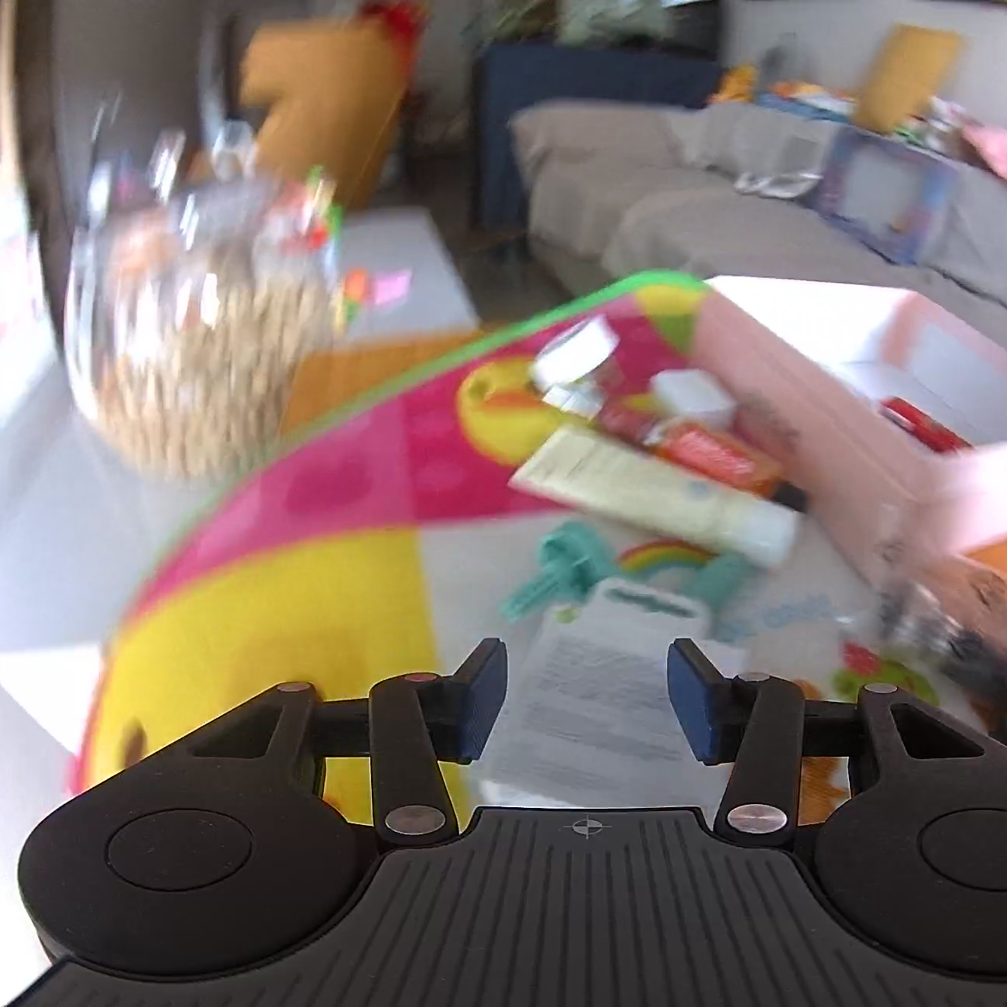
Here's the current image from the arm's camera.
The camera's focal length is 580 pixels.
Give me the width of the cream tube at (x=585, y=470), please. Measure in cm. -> 3.2 cm
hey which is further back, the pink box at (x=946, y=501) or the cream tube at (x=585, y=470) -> The cream tube
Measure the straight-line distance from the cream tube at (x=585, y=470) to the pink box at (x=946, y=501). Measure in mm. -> 167 mm
